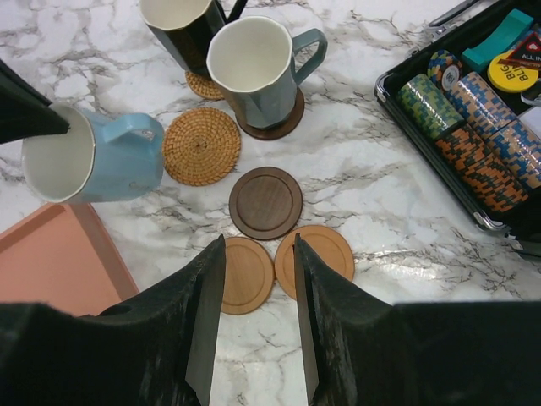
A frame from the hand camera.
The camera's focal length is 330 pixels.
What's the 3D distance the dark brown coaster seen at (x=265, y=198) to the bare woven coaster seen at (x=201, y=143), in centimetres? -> 11.4 cm
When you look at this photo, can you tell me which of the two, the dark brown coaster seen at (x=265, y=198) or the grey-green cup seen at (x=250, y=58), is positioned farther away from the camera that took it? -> the dark brown coaster
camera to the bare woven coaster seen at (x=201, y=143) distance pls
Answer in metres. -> 0.429 m
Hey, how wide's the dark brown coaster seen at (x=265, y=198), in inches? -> 3.5 in
